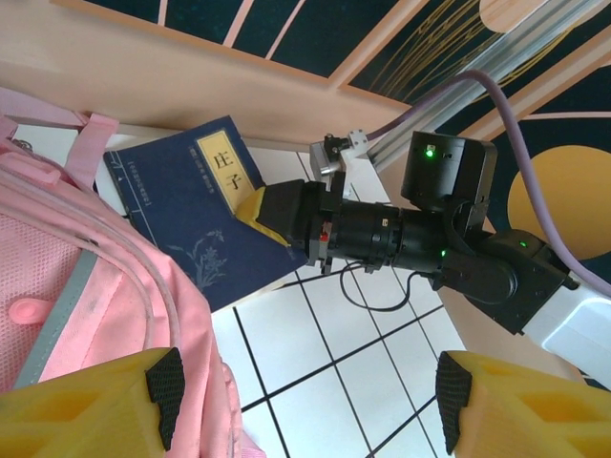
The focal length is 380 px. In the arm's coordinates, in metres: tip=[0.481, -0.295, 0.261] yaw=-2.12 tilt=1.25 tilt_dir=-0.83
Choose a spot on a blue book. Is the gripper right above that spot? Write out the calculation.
Blue book: at (192, 205)
Where the gripper would land: below the image
Offset right in the image: about 0.023 m
Offset up in the image: about 0.223 m
Image right, in the arm's axes = (cos(yaw), sin(yaw)) = (cos(-2.12), sin(-2.12)) = (-0.522, -0.853)
Image up, in the arm's axes = (-sin(yaw), cos(yaw)) = (0.853, -0.522)
Move = offset right * image right + offset up * image up = 0.023 * (-0.522, -0.853) + 0.223 * (0.853, -0.522) = (0.178, -0.136) m
Goal = tip + move = (0.481, -0.295) + (0.178, -0.136) = (0.659, -0.431) m
Distance to move = sqrt(0.178^2 + (-0.136)^2) = 0.224 m
Lined up (within 0.02 m)? 0.224 >= 0.02, so no
